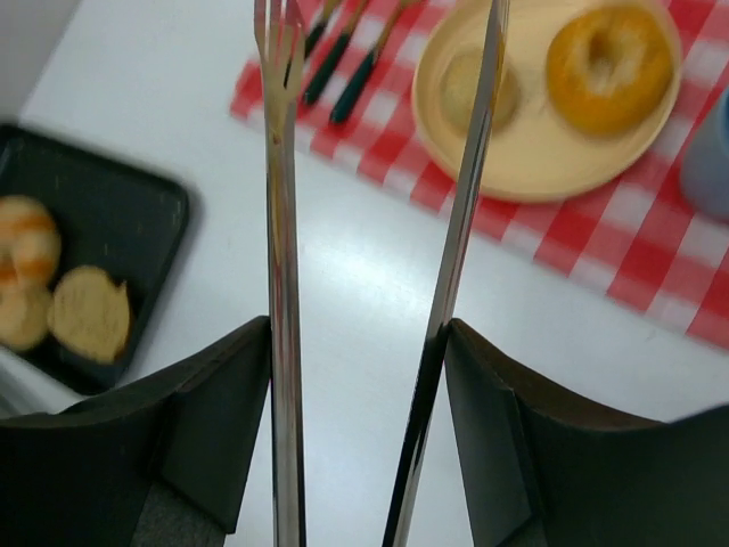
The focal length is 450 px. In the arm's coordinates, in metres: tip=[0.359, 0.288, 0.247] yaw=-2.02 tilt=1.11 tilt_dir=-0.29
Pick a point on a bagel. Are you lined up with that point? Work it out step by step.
Bagel: at (609, 63)
Going straight down, the gripper lands at: (454, 350)
Gap right in the image: about 0.126 m
Gap up in the image: about 0.202 m
Image right, in the arm's axes = (cos(yaw), sin(yaw)) = (cos(-2.02), sin(-2.02)) = (-0.434, -0.901)
Image up, in the arm's axes = (-sin(yaw), cos(yaw)) = (0.901, -0.434)
Move = gap right * image right + gap up * image up = 0.126 * (-0.434, -0.901) + 0.202 * (0.901, -0.434) = (0.127, -0.201) m
New position = tip + move = (0.359, 0.288) + (0.127, -0.201) = (0.486, 0.087) m
Distance to move = sqrt(0.127^2 + (-0.201)^2) = 0.238 m
Lined up (within 0.02 m)? 0.238 >= 0.02, so no
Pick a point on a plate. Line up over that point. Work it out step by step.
Plate: at (537, 172)
Going straight down, the gripper lands at: (454, 350)
Gap right in the image: about 0.072 m
Gap up in the image: about 0.137 m
Image right, in the arm's axes = (cos(yaw), sin(yaw)) = (cos(-2.02), sin(-2.02)) = (-0.434, -0.901)
Image up, in the arm's axes = (-sin(yaw), cos(yaw)) = (0.901, -0.434)
Move = gap right * image right + gap up * image up = 0.072 * (-0.434, -0.901) + 0.137 * (0.901, -0.434) = (0.092, -0.124) m
New position = tip + move = (0.359, 0.288) + (0.092, -0.124) = (0.451, 0.164) m
Distance to move = sqrt(0.092^2 + (-0.124)^2) = 0.154 m
Lined up to begin with (within 0.02 m)? 0.154 >= 0.02, so no
